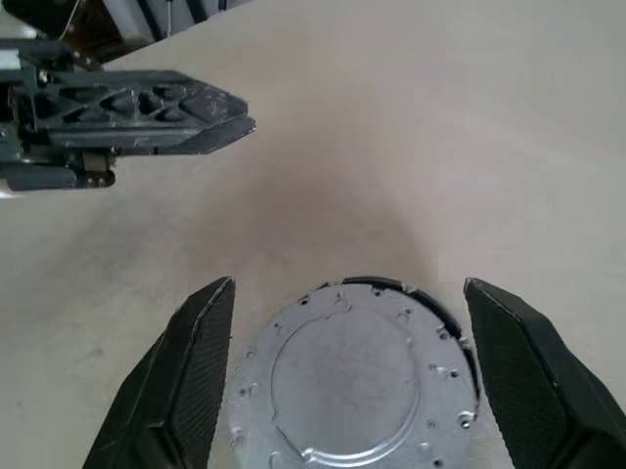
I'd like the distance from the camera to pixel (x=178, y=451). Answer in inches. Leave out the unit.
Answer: 2.5
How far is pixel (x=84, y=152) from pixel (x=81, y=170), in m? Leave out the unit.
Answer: 0.006
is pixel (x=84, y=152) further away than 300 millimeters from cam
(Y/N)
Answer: N
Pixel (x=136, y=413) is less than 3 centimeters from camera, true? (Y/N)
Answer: N
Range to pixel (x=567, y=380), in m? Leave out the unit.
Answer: 0.066
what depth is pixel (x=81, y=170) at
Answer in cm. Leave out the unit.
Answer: 13.7
